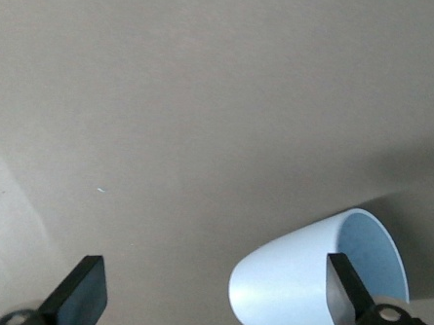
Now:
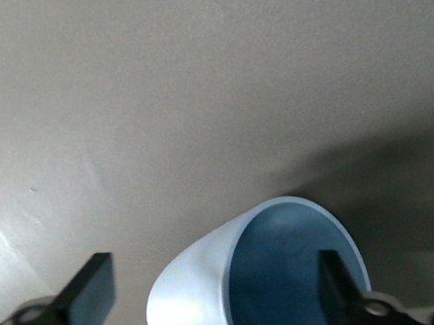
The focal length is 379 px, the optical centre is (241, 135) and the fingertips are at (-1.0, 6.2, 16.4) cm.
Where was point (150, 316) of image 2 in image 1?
[233, 294]
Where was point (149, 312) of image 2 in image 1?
[232, 291]
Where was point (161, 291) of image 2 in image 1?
[246, 273]
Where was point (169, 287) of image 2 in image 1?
[257, 269]
